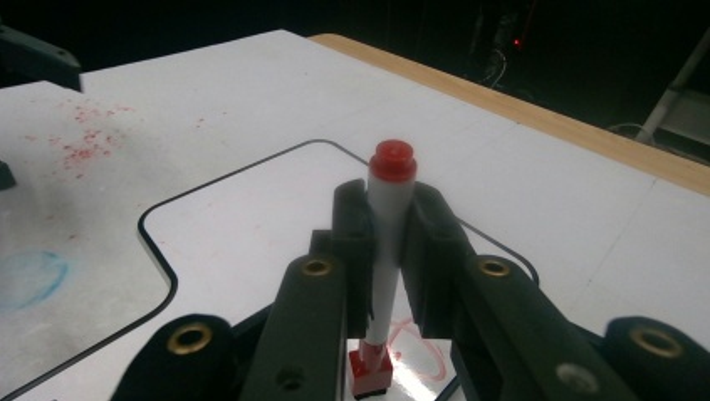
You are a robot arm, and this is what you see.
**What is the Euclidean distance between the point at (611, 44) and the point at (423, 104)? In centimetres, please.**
141.6 centimetres

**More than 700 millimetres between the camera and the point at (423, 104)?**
no

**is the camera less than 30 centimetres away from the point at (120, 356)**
yes

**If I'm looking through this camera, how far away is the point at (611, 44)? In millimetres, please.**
1367 millimetres

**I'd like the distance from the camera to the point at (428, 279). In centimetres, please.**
7.8 centimetres

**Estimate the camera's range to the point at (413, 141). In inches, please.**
12.8 inches

